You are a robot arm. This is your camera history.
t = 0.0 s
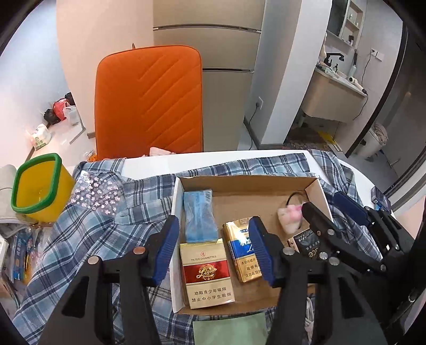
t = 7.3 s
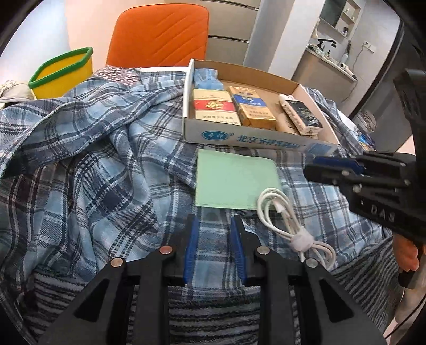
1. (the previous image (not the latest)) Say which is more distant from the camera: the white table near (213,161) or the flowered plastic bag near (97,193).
the white table
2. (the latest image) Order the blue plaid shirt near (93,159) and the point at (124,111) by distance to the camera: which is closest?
the blue plaid shirt near (93,159)
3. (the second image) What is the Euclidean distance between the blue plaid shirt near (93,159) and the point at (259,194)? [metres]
0.176 m
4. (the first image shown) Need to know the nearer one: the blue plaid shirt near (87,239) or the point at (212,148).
the blue plaid shirt near (87,239)
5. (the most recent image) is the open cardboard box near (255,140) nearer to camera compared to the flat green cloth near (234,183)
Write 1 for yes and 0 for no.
0
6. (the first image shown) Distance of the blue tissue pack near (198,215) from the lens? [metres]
0.205 m
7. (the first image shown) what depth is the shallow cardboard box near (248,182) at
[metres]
0.247 m
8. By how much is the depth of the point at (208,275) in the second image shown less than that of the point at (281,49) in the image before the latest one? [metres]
0.623 m
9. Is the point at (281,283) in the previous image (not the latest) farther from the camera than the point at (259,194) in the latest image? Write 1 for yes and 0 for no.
0
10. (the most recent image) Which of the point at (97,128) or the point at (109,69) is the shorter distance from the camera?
the point at (97,128)
